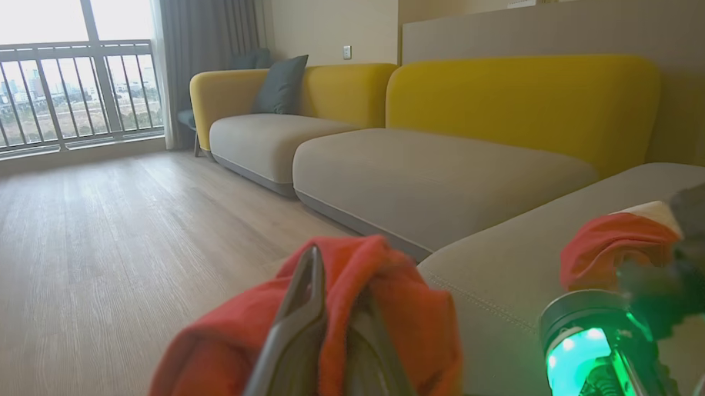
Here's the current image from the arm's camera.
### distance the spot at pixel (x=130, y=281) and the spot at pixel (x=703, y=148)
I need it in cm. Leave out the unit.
202

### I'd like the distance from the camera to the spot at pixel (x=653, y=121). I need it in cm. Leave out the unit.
133

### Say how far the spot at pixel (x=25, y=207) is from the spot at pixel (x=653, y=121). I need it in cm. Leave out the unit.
308

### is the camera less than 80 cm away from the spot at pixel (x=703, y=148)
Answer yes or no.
No.

